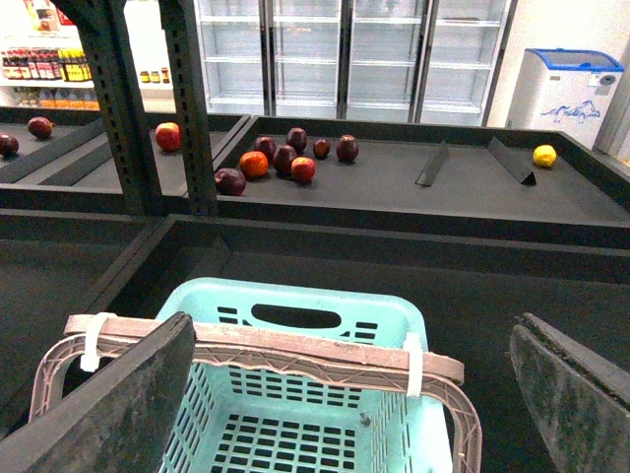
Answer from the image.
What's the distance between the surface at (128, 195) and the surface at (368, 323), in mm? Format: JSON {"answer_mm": 651}
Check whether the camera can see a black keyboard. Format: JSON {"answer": false}
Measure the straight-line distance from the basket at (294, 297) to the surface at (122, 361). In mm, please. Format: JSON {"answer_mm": 393}
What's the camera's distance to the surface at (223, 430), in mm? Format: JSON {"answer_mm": 505}
